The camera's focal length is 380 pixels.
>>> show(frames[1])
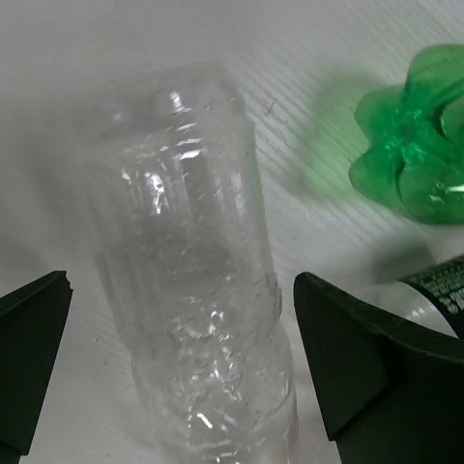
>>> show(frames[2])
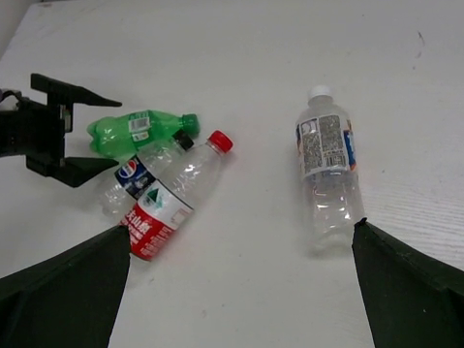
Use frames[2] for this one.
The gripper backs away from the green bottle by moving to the right.
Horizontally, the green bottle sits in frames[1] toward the right.
